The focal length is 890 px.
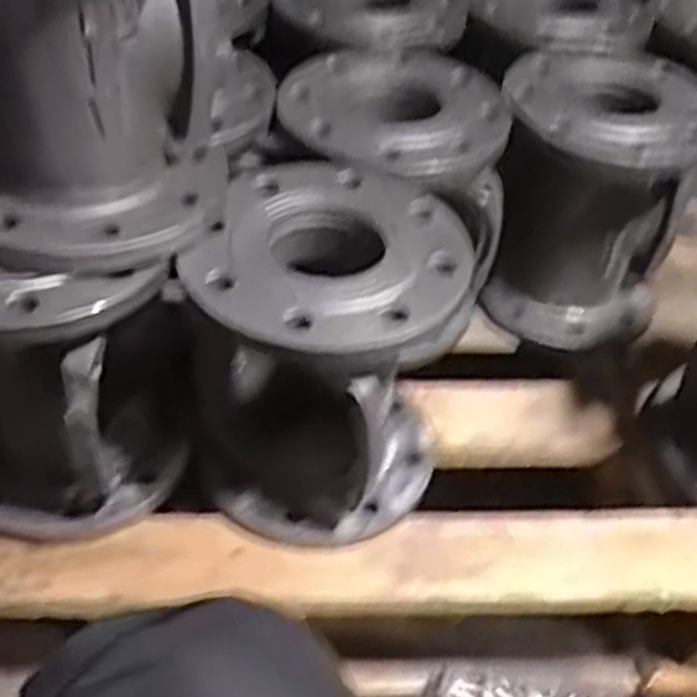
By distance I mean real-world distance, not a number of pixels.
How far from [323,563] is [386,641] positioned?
9.8cm

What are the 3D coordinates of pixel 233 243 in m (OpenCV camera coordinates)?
(-0.076, -0.069, 0.591)

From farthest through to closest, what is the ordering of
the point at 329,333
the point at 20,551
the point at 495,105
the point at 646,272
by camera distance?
the point at 646,272 > the point at 495,105 > the point at 20,551 > the point at 329,333

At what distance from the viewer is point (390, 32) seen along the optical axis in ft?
2.60

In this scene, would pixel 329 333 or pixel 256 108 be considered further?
pixel 256 108

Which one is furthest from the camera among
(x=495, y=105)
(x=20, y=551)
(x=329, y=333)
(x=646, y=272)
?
(x=646, y=272)

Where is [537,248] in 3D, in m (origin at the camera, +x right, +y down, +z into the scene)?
(0.170, -0.089, 0.791)

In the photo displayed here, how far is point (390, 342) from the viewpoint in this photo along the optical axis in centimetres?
53.1

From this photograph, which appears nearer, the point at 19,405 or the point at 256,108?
the point at 19,405

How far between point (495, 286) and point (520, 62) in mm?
205

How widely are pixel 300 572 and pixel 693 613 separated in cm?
31.0

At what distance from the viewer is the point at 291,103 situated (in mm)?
736

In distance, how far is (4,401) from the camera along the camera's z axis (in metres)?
0.58

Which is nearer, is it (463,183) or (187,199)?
(187,199)

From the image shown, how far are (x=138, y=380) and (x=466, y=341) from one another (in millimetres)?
323

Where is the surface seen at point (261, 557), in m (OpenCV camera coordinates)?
(-0.066, 0.159, 0.669)

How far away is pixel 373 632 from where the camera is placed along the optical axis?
0.69 meters

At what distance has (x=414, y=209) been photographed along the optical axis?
619mm

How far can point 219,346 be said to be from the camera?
665 mm

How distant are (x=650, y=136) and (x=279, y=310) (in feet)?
1.14

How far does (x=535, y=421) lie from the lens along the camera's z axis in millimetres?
778

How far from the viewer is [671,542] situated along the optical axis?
2.268 feet

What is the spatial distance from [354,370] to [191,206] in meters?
0.15
